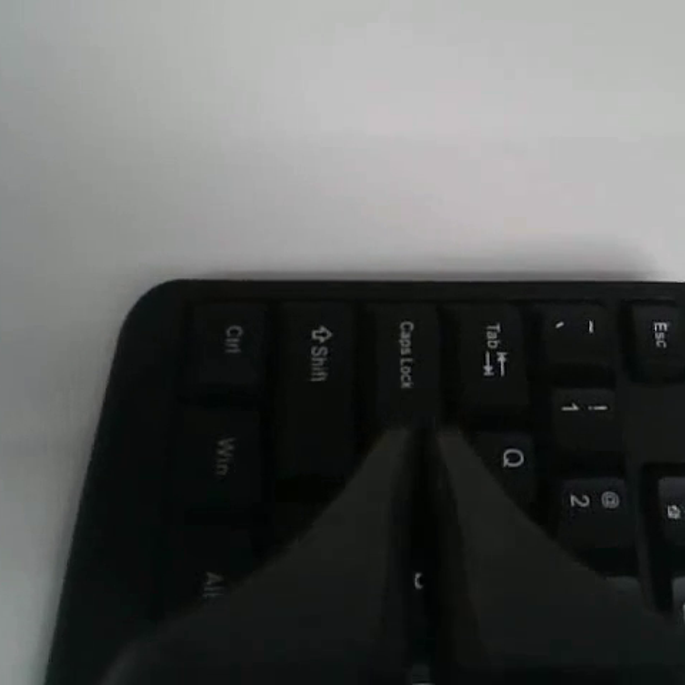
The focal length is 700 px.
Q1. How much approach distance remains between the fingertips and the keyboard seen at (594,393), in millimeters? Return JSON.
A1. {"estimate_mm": 35}

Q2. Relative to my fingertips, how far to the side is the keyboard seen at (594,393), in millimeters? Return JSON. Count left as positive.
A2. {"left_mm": -38}

